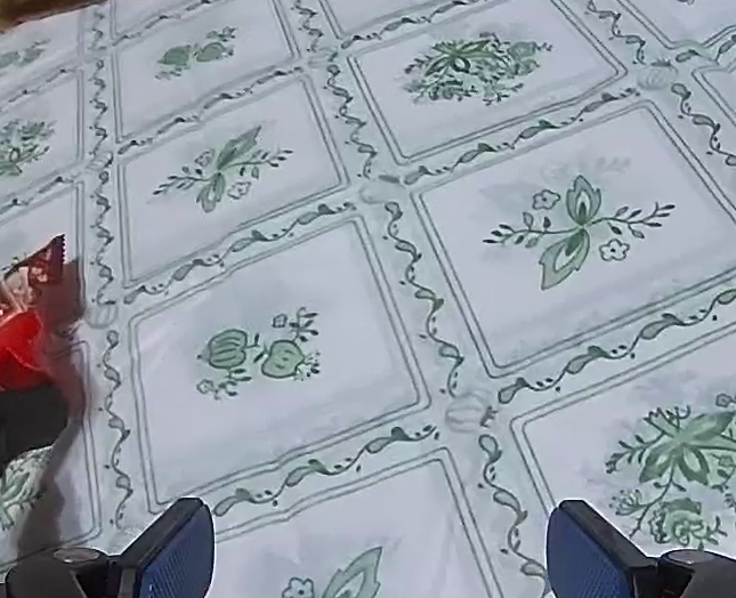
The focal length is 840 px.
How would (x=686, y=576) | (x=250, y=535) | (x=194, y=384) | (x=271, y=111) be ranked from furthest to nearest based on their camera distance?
(x=271, y=111) → (x=194, y=384) → (x=250, y=535) → (x=686, y=576)

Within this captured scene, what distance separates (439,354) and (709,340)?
7.2 cm

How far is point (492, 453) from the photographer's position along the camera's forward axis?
0.208 m

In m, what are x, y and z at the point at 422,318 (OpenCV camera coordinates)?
(0.015, 0.006, 0.240)

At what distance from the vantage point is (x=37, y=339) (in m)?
0.253

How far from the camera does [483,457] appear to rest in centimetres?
20.8

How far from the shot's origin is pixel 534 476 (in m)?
0.201

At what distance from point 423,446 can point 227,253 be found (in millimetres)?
101

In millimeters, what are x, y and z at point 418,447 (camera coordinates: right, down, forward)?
(13, 38, 216)

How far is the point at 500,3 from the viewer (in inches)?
12.60

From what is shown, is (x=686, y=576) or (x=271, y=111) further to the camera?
(x=271, y=111)

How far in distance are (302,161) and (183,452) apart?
4.41 inches

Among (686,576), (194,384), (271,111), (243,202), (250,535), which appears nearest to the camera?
(686,576)

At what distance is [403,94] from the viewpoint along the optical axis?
304 millimetres

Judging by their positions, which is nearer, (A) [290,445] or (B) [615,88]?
(A) [290,445]

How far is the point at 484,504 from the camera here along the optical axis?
201 mm

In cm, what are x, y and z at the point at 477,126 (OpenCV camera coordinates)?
(3.6, -5.8, 28.0)

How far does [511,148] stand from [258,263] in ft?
0.291

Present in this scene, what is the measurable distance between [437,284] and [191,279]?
0.084 meters

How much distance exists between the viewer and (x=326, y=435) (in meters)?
0.227

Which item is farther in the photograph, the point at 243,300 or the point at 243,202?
the point at 243,202

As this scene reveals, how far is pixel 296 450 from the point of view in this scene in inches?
8.91

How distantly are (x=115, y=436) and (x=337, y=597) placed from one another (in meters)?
0.091
